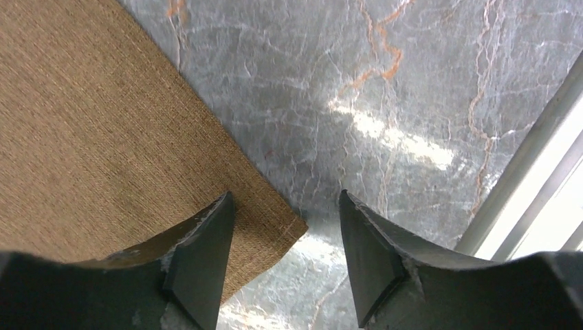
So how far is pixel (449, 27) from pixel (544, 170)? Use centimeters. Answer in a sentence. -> It comes to 8.7 centimeters.
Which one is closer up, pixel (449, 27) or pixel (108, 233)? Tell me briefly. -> Pixel (449, 27), it seems.
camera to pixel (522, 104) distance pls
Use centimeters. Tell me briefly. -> Maybe 14.0 centimeters.
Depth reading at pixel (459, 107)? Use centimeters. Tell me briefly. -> Looks like 14.1 centimeters.
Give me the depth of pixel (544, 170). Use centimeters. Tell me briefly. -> About 14.8 centimeters from the camera.
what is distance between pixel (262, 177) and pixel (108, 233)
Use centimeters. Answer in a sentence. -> It comes to 8.8 centimeters.
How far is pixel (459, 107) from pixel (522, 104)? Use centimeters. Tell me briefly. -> Roughly 3.0 centimeters in a straight line.
